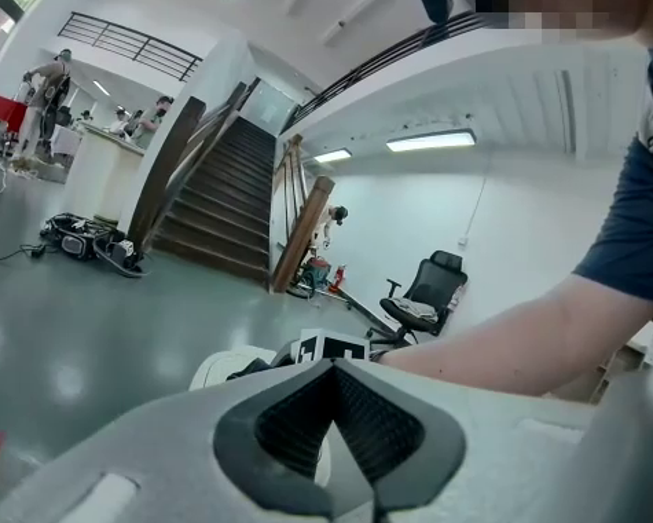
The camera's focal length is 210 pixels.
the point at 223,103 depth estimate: 106.7 inches
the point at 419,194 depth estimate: 100.2 inches
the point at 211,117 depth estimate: 85.4 inches
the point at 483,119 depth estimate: 62.8 inches
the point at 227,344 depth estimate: 39.0 inches
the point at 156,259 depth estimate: 55.5 inches
